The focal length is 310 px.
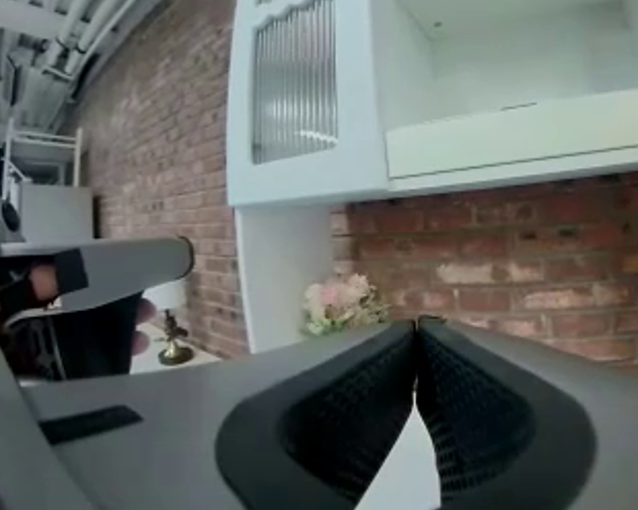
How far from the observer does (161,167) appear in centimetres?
147.8

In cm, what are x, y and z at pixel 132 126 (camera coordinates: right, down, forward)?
(-115.5, -67.5, 174.6)

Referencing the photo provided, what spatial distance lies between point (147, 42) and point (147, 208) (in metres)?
1.038

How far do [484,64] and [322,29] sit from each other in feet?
1.062

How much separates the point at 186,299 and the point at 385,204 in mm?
1073

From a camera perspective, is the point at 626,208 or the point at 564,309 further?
the point at 564,309

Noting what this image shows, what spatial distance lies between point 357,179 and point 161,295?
47.92 inches

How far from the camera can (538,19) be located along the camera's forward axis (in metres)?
0.356

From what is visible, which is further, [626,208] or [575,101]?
[626,208]

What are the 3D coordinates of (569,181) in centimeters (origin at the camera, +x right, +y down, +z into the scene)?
(45.5, -11.0, 44.1)

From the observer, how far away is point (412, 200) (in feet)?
2.173

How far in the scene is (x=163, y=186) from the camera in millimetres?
1473

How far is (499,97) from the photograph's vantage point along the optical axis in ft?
1.460

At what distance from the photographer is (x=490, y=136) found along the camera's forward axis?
26.4cm

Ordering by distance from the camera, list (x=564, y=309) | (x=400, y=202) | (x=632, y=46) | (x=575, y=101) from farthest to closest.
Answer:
(x=400, y=202)
(x=564, y=309)
(x=632, y=46)
(x=575, y=101)

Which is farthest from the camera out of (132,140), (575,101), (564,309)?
(132,140)

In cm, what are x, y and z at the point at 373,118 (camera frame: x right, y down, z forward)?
(5.8, -15.8, 33.6)

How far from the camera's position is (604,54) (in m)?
0.300

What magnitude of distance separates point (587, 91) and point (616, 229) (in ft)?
0.872

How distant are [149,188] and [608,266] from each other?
6.091 feet

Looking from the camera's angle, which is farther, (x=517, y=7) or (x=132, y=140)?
(x=132, y=140)

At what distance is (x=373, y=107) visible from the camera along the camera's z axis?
1.094ft

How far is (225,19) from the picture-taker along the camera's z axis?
3.500 feet
